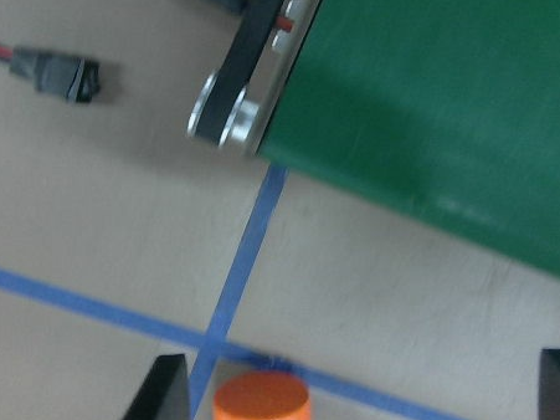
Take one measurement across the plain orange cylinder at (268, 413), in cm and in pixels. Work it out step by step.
Physical size ~ 4.4 cm
Opposite edges: (214, 413), (311, 413)
Apparent size = 311 - 214 = 97 px
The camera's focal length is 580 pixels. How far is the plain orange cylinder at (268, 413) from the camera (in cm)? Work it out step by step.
Depth = focal length * physical size / apparent size = 580 * 4.4 / 97 = 26.3 cm
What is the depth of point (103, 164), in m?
0.28
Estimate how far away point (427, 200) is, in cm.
21.5
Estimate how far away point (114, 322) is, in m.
0.29
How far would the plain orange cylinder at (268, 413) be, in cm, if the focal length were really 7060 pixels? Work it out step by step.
Depth = focal length * physical size / apparent size = 7060 * 4.4 / 97 = 320.2 cm
